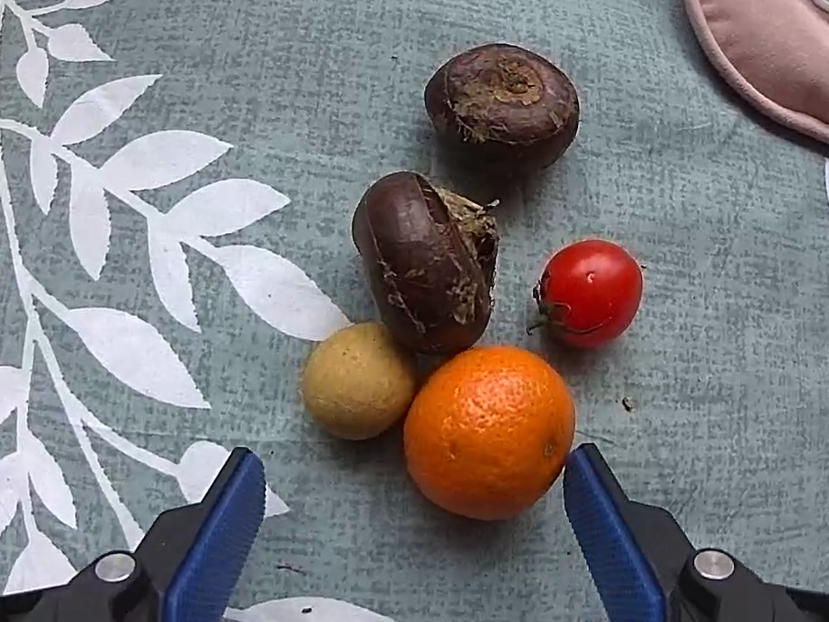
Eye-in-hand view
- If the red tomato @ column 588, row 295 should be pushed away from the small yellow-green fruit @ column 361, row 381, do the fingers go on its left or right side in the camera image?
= left
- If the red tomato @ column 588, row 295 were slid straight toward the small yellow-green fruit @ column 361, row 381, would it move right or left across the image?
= left
